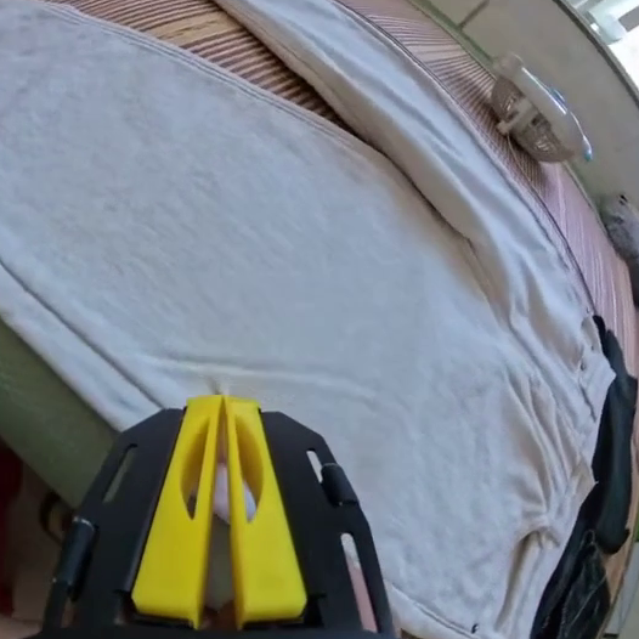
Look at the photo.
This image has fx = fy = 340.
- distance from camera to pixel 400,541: 26.2 cm
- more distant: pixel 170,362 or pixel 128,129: Pixel 128,129
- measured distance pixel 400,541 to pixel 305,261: 25.8 cm
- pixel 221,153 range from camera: 30.5 cm
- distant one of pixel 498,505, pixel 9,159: Pixel 498,505
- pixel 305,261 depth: 30.8 cm
